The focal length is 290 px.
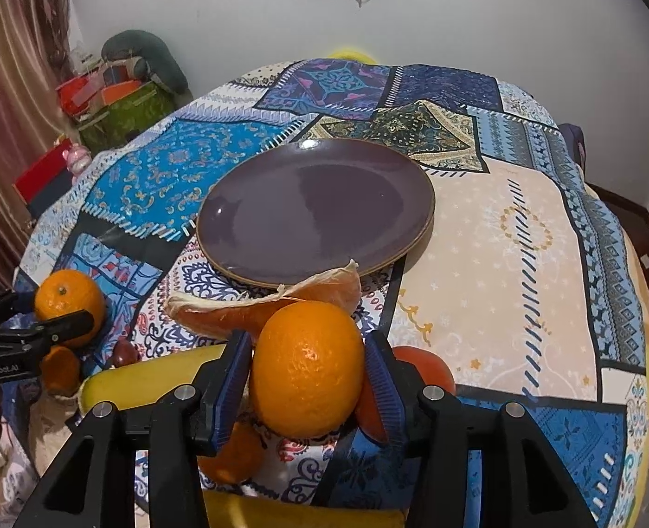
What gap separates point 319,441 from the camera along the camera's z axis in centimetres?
12.4

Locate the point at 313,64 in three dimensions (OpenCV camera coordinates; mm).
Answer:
(-15, -412, 489)

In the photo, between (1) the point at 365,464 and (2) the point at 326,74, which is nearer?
(1) the point at 365,464

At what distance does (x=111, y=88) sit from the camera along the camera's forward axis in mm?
898

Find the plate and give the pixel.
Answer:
[238,221]

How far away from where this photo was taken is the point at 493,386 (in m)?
0.13

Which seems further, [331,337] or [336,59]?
[336,59]

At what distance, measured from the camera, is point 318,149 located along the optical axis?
0.932 ft

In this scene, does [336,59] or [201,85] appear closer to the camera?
[336,59]

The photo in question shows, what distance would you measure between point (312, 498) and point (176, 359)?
0.10 metres

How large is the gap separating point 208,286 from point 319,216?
102 millimetres

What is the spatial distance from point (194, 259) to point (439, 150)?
11.51 inches

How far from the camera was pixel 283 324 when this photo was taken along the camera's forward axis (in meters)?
0.11

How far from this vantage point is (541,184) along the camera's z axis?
24.0 centimetres

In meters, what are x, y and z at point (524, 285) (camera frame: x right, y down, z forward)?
(0.146, 0.015, 0.171)

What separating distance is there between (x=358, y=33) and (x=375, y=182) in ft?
3.79

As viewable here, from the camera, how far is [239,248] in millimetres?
211

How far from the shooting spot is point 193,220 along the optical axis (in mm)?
236
